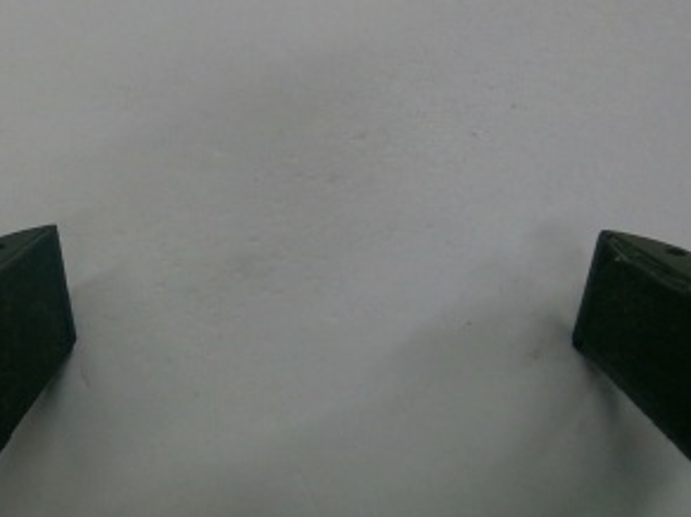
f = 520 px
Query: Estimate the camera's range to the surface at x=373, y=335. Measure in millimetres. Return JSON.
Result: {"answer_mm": 102}
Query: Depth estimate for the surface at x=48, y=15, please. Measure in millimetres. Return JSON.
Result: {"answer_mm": 122}
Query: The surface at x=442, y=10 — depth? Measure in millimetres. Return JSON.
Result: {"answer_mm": 136}
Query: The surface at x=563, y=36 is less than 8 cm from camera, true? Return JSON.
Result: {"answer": false}
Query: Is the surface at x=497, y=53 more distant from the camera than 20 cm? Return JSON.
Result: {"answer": false}
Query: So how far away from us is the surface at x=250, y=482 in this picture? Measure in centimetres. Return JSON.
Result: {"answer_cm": 9.1}
